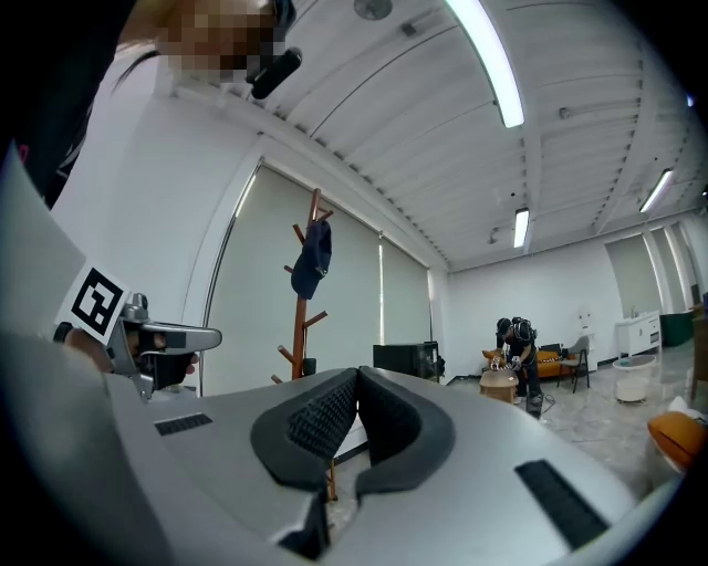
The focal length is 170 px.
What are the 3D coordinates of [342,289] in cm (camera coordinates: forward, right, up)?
(176.1, -15.3, -4.3)

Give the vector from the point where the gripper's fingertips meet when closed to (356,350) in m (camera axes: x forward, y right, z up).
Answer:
(1.665, 0.006, -0.674)

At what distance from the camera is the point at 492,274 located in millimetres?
3319

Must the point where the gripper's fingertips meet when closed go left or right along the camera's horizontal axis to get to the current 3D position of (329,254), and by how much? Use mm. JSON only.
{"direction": "left", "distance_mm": 100}

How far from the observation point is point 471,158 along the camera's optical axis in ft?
4.674

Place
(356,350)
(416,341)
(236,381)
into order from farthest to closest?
(416,341) > (356,350) > (236,381)

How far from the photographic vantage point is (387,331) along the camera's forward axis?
2.255 m

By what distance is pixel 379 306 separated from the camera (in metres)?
2.190

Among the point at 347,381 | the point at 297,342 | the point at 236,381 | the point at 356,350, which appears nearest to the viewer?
the point at 347,381

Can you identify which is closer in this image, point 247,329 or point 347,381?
point 347,381

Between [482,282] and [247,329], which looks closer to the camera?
[247,329]

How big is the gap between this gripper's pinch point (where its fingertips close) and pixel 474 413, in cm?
7.9

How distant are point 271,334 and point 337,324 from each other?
2.174 ft

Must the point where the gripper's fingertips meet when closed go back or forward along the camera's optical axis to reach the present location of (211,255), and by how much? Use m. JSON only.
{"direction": "forward", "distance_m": 0.770}

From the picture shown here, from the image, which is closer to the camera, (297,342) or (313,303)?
(297,342)

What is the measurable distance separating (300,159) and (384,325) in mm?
2190

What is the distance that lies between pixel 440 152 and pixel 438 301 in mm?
2920

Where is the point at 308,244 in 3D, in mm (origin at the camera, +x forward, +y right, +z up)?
(526, -159, 131)

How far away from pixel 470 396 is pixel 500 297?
4.415 m

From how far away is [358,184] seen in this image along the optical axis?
5.968 ft

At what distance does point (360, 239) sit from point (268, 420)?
214.2 cm

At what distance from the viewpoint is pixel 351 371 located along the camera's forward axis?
9.7cm

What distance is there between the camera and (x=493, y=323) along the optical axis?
3.106 m

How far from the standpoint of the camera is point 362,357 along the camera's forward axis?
5.951ft

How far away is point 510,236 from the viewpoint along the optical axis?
100.30 inches

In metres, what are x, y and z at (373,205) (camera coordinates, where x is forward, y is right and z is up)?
(2.092, 0.219, 1.064)

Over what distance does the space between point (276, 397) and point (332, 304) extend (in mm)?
1595
